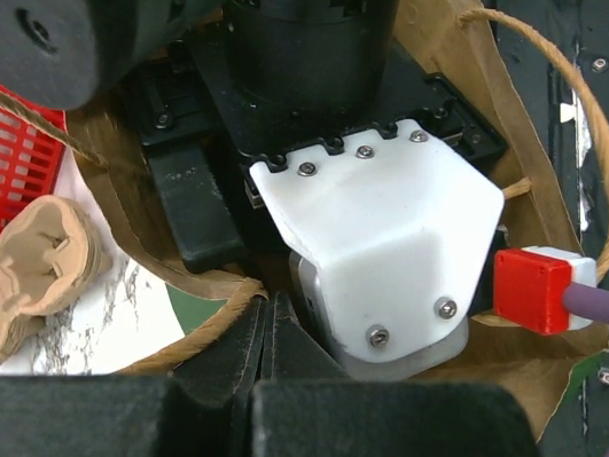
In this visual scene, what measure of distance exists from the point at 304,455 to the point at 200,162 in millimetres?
147

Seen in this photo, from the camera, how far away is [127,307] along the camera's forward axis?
45.6cm

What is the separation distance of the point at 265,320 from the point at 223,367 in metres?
0.030

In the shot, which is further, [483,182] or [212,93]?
[212,93]

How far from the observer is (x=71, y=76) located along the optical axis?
0.063 m

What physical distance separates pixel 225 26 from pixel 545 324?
0.124 metres

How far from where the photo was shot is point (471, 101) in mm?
189

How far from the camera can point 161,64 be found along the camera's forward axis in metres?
0.186

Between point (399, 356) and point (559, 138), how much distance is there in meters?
0.326

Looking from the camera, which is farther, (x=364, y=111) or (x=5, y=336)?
(x=5, y=336)

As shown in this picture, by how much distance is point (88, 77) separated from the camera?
0.061m

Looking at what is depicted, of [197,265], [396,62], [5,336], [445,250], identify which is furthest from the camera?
[5,336]

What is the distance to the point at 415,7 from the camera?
0.201 m

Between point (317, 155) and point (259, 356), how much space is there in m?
0.074

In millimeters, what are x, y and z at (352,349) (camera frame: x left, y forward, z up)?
(-12, 114, -31)

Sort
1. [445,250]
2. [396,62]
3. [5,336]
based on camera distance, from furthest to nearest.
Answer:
[5,336]
[396,62]
[445,250]

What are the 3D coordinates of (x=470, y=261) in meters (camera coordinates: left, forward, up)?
(-0.043, 0.117, -0.009)

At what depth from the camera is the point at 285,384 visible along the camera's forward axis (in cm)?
3.4

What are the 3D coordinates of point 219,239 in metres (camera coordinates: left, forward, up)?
(0.028, 0.149, -0.004)

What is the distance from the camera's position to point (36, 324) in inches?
18.30

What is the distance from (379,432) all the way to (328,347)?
0.089 m

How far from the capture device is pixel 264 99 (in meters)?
0.151

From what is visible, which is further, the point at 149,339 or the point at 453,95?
the point at 149,339
